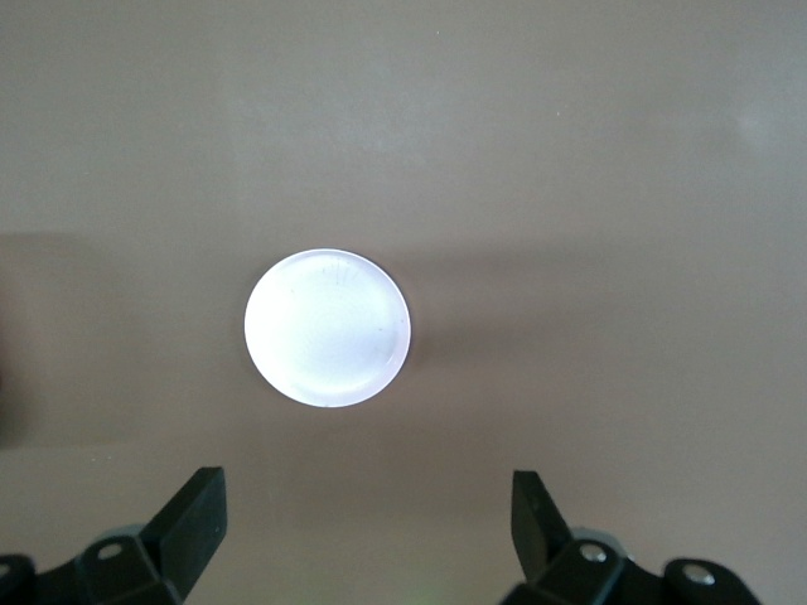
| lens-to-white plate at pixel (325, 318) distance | 559 millimetres. |
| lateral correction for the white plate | 78 millimetres to the left. |
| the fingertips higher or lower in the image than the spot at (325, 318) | Lower. |
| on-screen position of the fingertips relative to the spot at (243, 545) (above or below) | Above. |
